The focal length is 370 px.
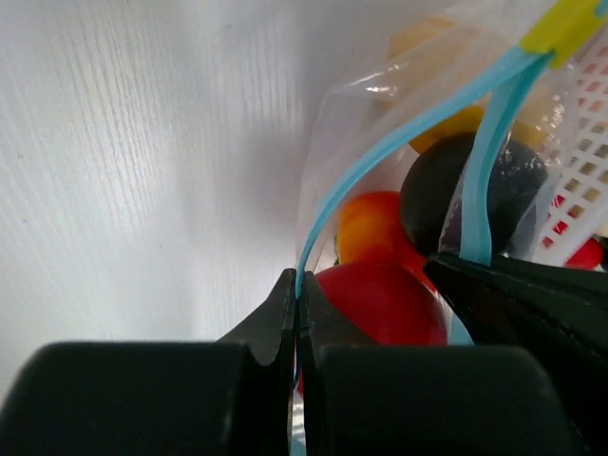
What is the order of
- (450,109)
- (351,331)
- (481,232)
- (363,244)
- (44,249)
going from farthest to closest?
1. (44,249)
2. (363,244)
3. (481,232)
4. (450,109)
5. (351,331)

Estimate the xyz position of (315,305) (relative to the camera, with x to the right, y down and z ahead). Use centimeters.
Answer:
(0.3, 2.1, 10.3)

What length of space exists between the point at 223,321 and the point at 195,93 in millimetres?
175

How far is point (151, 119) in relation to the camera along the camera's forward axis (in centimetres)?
20.1

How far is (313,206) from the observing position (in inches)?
9.99

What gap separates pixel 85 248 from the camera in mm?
232

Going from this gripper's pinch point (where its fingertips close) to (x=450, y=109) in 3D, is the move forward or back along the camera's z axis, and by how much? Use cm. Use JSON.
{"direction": "back", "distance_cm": 4.1}

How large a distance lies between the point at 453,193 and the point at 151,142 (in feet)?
0.53

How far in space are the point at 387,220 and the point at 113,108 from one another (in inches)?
6.07

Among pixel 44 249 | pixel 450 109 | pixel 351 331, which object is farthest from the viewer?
pixel 44 249

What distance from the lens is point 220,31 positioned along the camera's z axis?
18.6cm

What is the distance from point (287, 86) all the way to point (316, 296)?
0.464 ft

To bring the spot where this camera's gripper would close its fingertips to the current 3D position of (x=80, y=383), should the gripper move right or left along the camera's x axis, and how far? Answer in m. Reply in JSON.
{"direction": "left", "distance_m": 0.017}

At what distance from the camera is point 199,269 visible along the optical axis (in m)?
0.26

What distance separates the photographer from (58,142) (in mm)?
195

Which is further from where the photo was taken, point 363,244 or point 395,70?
point 395,70

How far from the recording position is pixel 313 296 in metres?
0.11

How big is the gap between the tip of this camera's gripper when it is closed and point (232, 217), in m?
0.11

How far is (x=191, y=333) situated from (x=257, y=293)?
2.53 inches

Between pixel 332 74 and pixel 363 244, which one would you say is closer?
pixel 363 244

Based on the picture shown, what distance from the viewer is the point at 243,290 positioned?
0.28 meters

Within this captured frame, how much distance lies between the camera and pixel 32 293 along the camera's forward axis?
24.0 cm

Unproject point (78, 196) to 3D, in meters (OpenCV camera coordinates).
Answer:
(-0.132, -0.021, 0.213)

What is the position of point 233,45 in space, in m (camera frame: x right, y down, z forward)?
(-0.037, -0.097, 0.191)

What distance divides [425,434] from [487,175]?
4.30 inches

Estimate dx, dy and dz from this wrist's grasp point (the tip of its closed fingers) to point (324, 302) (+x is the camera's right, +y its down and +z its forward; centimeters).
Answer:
(0.7, 0.1, -4.2)
